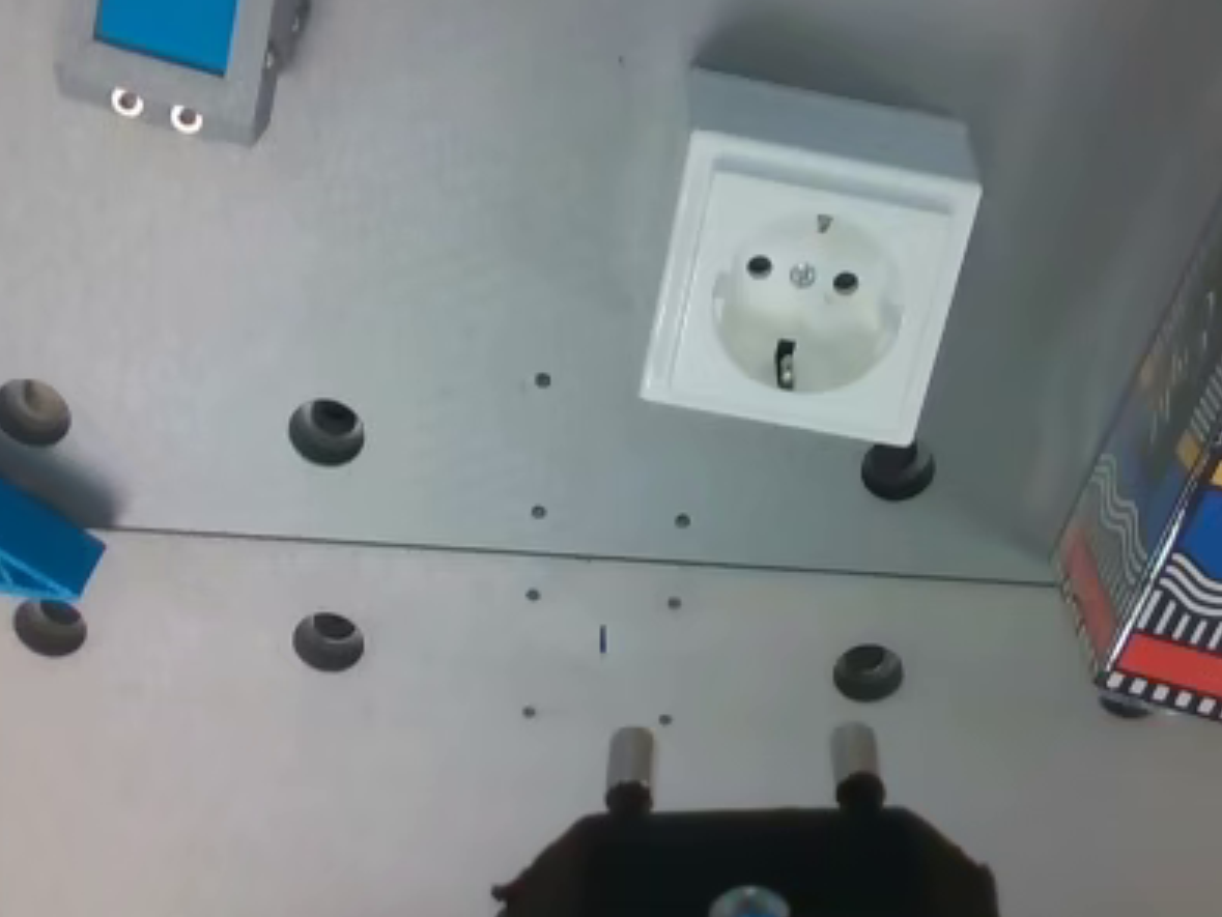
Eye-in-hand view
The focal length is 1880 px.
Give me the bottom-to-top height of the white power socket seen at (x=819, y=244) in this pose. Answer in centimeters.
5.1 cm
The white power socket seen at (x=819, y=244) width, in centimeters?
5.8 cm
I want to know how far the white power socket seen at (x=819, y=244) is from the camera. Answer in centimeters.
39.9 cm
